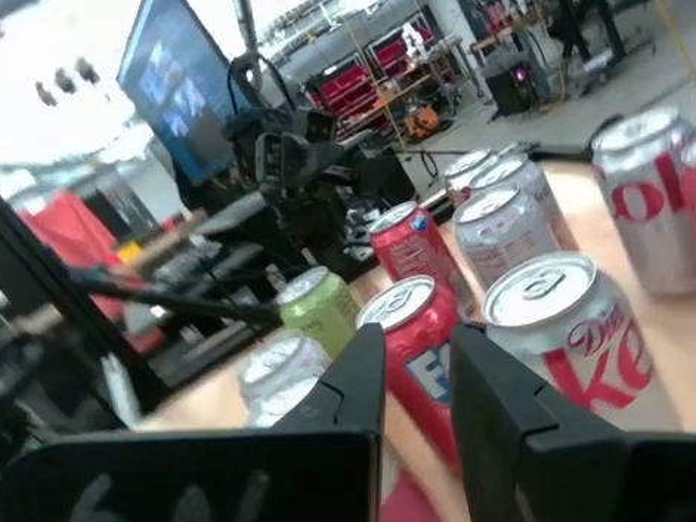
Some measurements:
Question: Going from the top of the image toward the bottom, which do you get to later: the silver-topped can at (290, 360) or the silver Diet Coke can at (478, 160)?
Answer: The silver-topped can

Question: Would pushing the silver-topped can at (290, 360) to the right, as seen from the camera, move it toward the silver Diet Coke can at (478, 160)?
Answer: Yes

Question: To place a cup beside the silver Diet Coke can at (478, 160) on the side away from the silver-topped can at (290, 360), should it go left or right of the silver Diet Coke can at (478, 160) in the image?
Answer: Right

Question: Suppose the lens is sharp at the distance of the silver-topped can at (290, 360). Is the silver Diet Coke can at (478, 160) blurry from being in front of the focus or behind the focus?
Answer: Behind the focus

